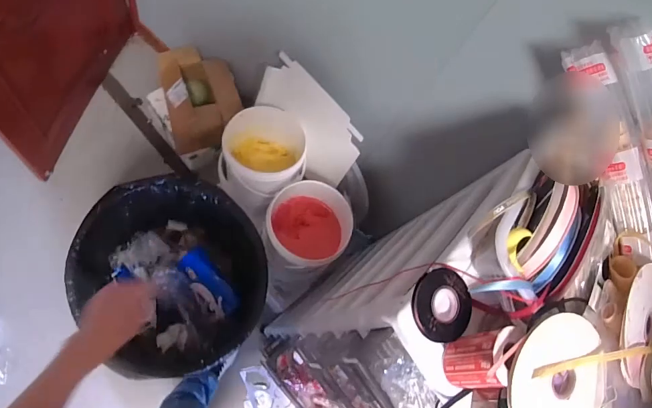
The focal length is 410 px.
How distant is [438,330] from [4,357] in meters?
1.518

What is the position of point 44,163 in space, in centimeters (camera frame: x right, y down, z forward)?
(-105.3, -18.5, 130.4)

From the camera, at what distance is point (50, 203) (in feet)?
4.421

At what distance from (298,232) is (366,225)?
266mm

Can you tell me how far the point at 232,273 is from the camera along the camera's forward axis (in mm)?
1068

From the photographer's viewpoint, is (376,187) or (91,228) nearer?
(91,228)

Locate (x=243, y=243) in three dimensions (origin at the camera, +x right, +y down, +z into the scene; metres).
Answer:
(-0.207, 0.101, 1.021)

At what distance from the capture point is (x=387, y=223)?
1.212 m

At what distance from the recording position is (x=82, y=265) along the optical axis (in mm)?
897

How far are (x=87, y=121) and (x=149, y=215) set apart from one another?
0.772m

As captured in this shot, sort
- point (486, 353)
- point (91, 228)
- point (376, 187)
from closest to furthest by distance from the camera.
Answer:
point (486, 353)
point (91, 228)
point (376, 187)

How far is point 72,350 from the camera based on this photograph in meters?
0.388

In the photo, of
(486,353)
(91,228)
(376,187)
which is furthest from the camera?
(376,187)

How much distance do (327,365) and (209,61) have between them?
3.829 feet

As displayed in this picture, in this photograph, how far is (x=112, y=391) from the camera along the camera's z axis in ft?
4.096

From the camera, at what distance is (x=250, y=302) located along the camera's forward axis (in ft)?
3.277

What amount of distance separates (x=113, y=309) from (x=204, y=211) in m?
0.620

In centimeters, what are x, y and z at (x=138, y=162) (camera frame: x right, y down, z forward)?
(-76.0, -18.4, 156.6)

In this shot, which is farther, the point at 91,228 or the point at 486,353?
the point at 91,228

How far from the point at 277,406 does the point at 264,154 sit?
0.726m

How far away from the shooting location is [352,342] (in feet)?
2.059

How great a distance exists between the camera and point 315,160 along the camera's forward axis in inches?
44.68
